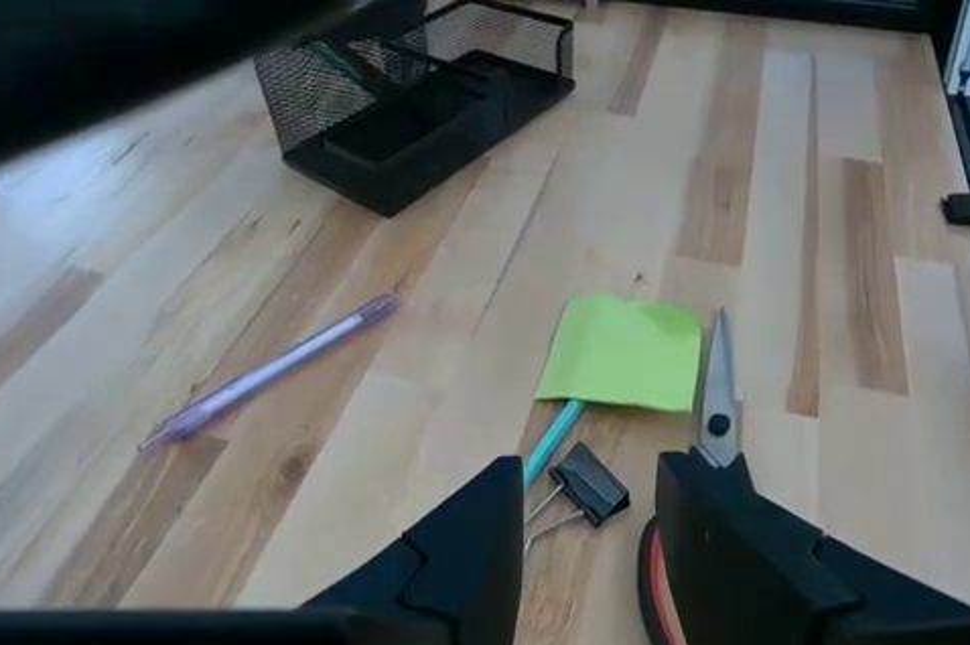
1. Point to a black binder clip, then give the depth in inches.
(587, 487), 11.2 inches
